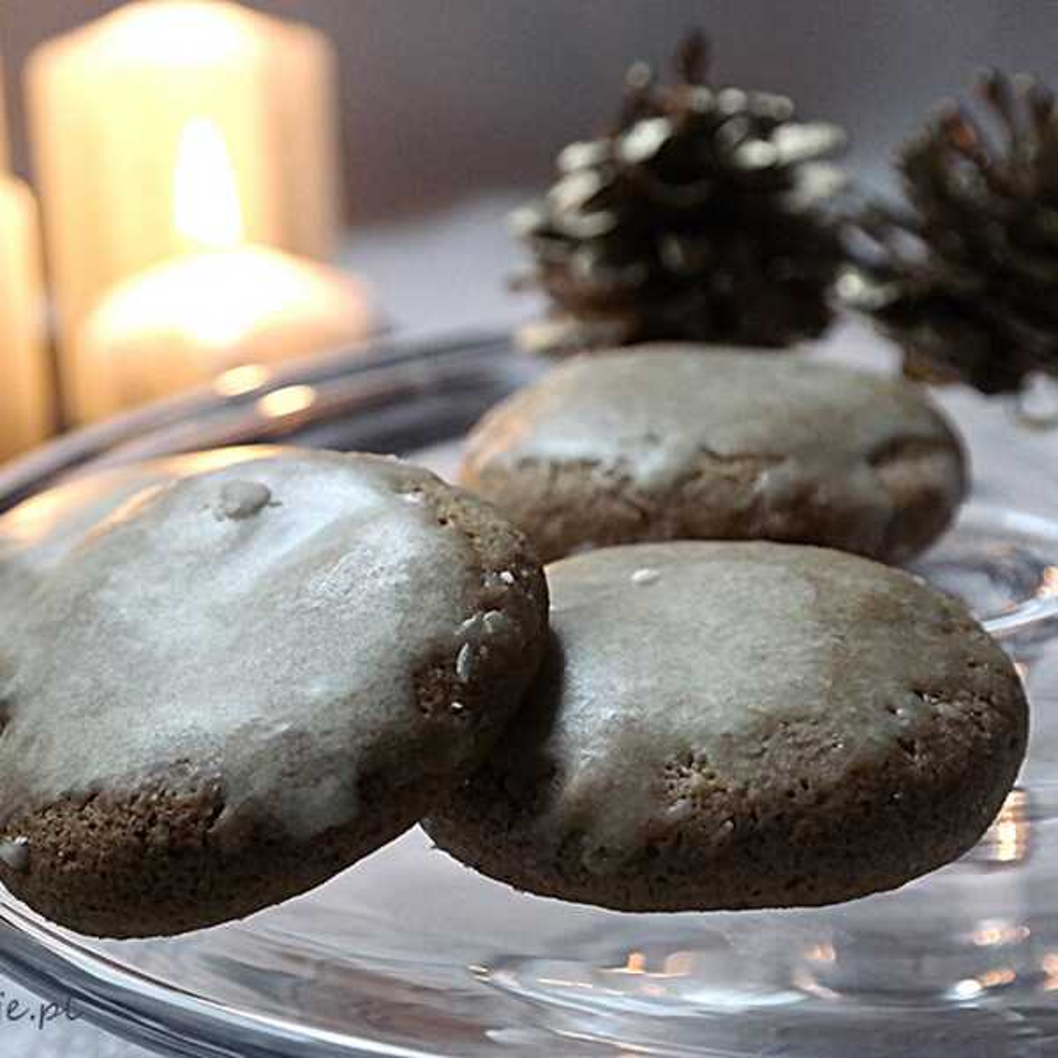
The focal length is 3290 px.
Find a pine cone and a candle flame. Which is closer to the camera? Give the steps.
Pine cone: pixel (686, 221), depth ≈ 51.5 cm
Candle flame: pixel (205, 189), depth ≈ 61.4 cm
Comparison: 51.5 < 61.4
Closer: pine cone
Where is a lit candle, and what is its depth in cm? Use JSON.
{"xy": [208, 300], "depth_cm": 58.4}
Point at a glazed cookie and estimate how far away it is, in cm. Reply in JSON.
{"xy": [745, 732], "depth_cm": 36.0}
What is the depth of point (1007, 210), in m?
0.492
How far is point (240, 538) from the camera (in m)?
0.376
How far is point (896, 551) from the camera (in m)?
0.431
